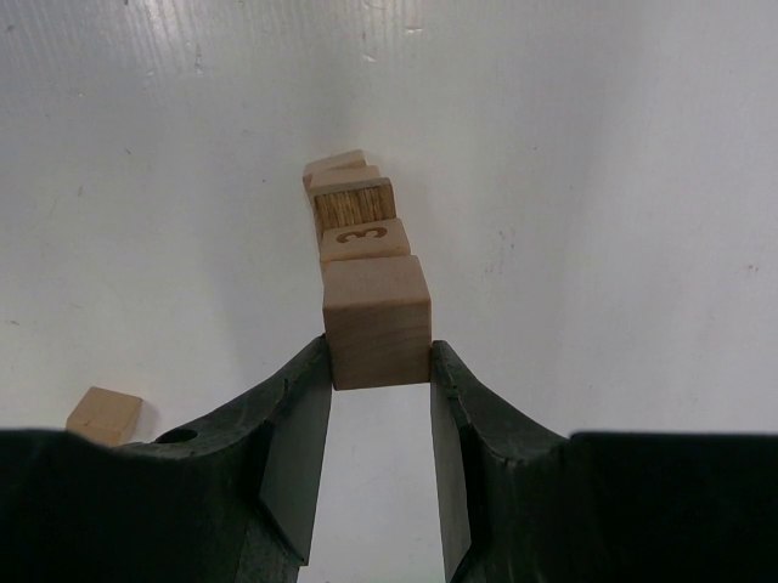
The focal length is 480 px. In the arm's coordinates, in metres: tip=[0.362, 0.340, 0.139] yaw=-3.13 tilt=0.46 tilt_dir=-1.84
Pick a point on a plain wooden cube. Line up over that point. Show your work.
Plain wooden cube: pixel (378, 318)
Going straight down, the gripper lands at: (381, 348)
Offset right in the image: about -0.001 m
Offset up in the image: about 0.014 m
Image right, in the arm's axes = (cos(yaw), sin(yaw)) = (cos(-3.13), sin(-3.13)) = (-1.000, -0.012)
Image up, in the arm's axes = (-sin(yaw), cos(yaw)) = (0.012, -1.000)
Move = offset right * image right + offset up * image up = -0.001 * (-1.000, -0.012) + 0.014 * (0.012, -1.000) = (0.001, -0.014) m
Target = tip + move = (0.362, 0.340) + (0.001, -0.014) = (0.363, 0.326) m
Length of the move = sqrt(0.001^2 + (-0.014)^2) = 0.014 m
Lined up already (within 0.02 m)? 0.014 < 0.02, so yes
